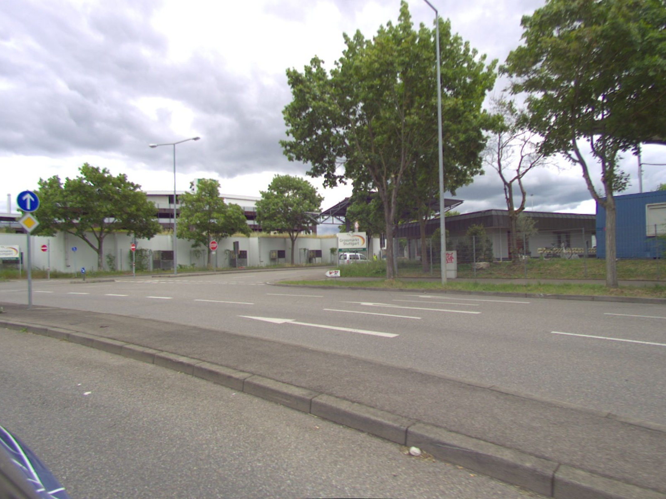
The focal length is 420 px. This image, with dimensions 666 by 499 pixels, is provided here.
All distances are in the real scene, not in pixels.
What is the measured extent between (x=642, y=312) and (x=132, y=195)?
43140mm

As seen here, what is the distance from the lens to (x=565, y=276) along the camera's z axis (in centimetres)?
1827

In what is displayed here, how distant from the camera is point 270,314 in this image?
1062 cm

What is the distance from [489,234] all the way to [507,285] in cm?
1311

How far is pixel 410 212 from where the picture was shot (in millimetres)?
31834

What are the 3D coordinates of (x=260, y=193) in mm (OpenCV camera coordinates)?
(-10169, -7682, 58890)

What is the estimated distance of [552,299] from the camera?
12.9 m

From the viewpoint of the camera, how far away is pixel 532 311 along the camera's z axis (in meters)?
9.85

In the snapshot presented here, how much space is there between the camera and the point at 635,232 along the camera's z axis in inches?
721

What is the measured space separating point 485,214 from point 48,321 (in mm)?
25078

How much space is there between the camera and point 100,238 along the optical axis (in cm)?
4276

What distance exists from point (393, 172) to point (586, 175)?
8.89 m

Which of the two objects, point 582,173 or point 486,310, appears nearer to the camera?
point 486,310

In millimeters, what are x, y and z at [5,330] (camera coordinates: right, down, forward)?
(-7011, 1685, 9248)

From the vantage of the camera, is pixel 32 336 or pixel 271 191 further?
pixel 271 191

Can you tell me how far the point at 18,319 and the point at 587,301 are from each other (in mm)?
15242

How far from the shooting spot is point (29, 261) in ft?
148

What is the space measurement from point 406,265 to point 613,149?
672 inches

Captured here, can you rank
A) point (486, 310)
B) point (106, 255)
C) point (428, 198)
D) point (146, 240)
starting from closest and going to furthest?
point (486, 310), point (428, 198), point (106, 255), point (146, 240)

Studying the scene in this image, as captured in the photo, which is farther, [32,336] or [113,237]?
[113,237]

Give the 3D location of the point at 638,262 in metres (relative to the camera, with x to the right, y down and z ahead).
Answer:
(13.51, 0.54, 17.73)

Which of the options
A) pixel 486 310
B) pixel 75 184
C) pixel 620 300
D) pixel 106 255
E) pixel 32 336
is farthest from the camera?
pixel 106 255

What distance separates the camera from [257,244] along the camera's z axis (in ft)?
194
